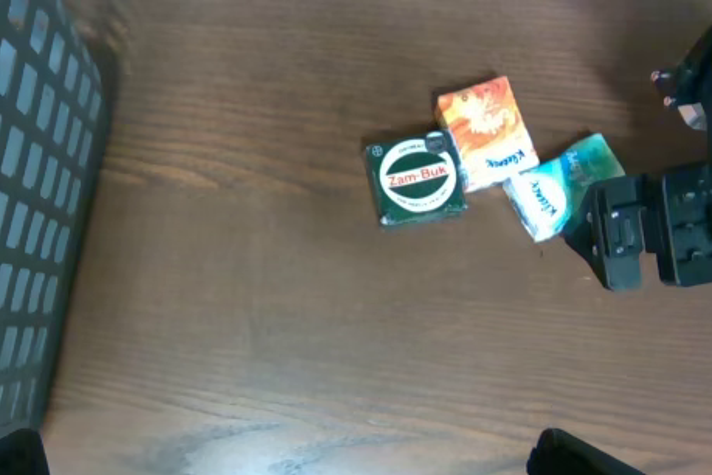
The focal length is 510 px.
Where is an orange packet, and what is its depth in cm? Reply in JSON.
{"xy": [484, 131], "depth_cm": 36.9}
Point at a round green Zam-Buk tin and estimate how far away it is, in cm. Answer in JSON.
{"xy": [419, 180], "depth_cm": 37.1}
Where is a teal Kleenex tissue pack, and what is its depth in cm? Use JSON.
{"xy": [554, 185], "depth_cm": 35.6}
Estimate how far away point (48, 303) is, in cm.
35.0
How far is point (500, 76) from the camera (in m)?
0.402
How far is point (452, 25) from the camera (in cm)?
41.0
